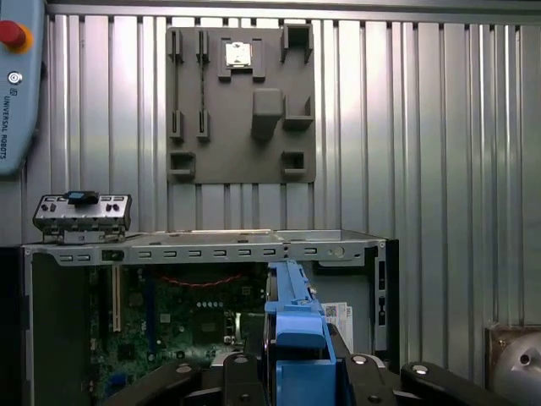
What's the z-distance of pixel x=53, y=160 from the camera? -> 45.5 cm
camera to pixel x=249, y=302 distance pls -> 45.3 cm
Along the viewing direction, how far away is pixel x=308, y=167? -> 47.2 cm
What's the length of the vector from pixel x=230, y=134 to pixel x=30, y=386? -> 34.7 cm
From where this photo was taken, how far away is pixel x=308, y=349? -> 11.7 cm
